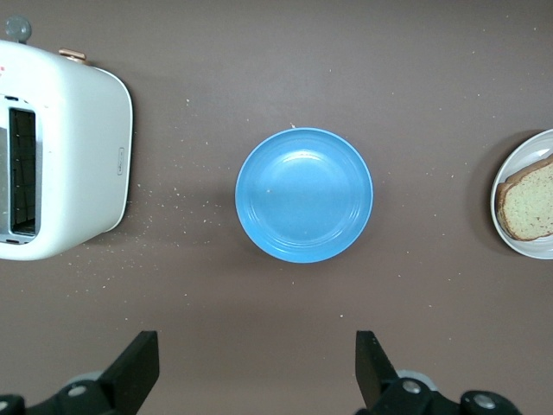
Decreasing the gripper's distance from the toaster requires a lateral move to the left.
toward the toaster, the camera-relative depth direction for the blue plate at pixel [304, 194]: closer
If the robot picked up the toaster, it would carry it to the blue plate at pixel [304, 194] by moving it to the right in the frame.
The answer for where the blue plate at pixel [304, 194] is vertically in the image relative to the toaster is down.
